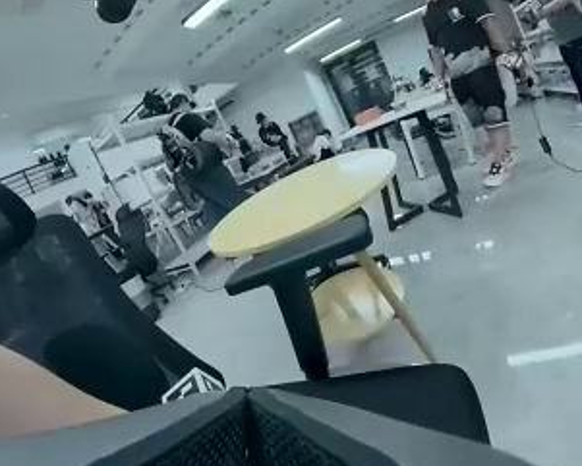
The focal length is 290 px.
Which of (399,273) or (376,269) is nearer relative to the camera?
(376,269)

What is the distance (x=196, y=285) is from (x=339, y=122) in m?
4.00

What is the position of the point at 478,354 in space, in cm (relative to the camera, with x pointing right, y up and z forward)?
(66.7, -41.6, 90.7)

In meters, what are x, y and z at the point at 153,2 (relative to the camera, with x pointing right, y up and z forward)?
(-1.350, 2.445, 2.376)

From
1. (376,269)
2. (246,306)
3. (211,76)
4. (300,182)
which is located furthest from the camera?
(211,76)

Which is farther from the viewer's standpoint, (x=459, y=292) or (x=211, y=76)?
(x=211, y=76)

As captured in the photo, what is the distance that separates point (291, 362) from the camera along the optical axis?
1322 millimetres

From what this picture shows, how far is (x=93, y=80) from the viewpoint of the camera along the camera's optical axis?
9.775ft

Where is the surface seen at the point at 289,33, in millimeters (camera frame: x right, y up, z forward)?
(55, 3629, 4756)

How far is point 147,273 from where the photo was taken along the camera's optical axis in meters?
2.81

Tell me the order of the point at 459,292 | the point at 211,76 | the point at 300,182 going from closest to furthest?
the point at 300,182 < the point at 459,292 < the point at 211,76

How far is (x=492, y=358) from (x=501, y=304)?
0.28 meters

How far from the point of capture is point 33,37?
176.1 centimetres

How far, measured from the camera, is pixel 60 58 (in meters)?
2.32

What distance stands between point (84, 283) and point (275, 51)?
563.4 cm

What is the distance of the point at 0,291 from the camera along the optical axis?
35.7 cm

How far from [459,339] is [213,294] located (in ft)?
6.35

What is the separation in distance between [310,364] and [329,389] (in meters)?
0.07

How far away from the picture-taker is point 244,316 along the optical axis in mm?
1909

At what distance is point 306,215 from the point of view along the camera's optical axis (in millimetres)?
655

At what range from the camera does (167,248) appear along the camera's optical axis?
3.83m

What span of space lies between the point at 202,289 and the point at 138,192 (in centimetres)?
173.4

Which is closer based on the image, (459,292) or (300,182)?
(300,182)
